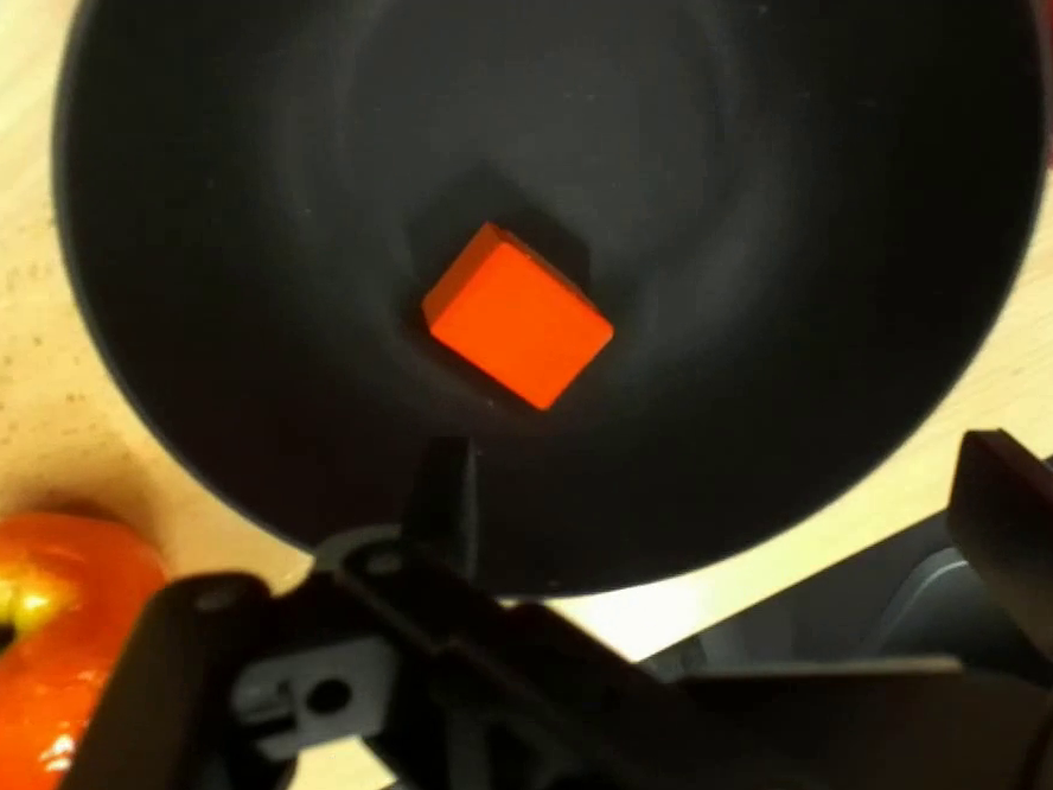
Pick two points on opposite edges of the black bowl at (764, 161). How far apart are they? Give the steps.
Actual span ≈ 16.1 cm
Opposite edges: (80, 297), (1004, 297)
Span in the image = 1004 − 80 = 924 px
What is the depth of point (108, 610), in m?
0.218
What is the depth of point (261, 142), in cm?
17.7
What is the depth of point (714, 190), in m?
0.206
